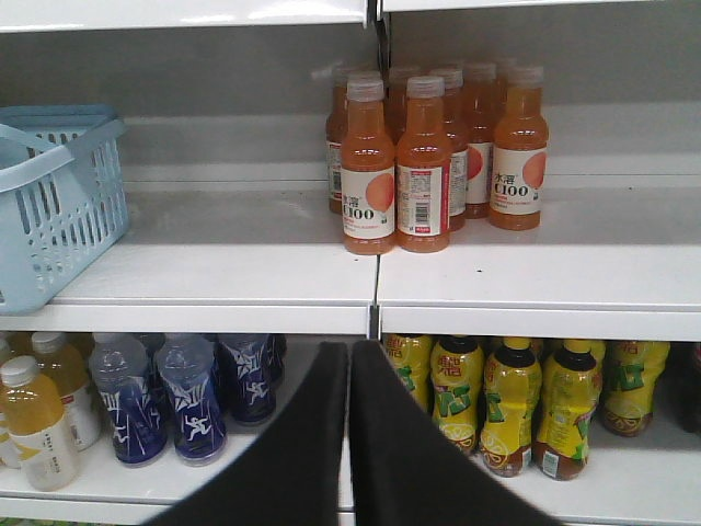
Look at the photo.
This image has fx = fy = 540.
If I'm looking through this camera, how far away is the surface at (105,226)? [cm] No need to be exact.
67

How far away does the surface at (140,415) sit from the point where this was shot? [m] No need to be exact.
0.72

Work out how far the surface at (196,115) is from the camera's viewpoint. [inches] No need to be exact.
33

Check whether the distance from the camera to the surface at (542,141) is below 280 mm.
No

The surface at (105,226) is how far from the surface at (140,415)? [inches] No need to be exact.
10

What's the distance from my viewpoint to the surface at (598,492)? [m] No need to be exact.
0.67

